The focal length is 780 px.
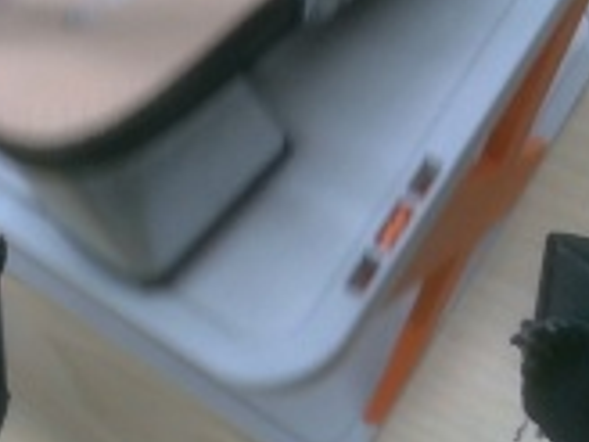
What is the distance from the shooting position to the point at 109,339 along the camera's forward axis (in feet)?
1.161

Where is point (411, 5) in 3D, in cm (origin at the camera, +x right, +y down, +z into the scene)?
(2.9, -5.6, 20.7)

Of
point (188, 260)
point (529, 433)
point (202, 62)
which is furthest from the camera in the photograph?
point (529, 433)

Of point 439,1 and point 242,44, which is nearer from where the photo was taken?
point 242,44

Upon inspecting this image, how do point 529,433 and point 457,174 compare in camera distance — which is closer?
point 457,174

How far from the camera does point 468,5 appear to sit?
0.671 ft

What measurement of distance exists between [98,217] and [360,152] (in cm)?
6.6

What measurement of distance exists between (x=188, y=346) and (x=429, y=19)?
103 mm

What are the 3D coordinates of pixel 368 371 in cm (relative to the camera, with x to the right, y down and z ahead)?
(2.9, 6.3, 33.1)

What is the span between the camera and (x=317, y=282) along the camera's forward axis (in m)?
0.185

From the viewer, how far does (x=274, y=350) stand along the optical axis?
7.11 inches

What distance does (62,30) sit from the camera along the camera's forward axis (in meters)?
0.163

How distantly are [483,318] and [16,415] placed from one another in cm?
21.1

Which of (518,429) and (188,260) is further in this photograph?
(518,429)

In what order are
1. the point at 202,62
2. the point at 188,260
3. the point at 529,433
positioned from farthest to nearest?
1. the point at 529,433
2. the point at 188,260
3. the point at 202,62

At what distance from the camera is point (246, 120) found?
0.182m

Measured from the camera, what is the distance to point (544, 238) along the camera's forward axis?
35.0 cm

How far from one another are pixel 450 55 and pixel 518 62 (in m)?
0.016

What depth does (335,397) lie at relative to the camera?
13.05 inches

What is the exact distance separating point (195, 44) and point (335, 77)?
5.6 cm

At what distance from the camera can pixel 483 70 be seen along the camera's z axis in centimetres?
19.7

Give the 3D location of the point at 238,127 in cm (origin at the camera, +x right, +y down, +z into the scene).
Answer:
(-1.3, -2.2, 18.1)

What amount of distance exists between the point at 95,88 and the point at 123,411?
0.723 ft
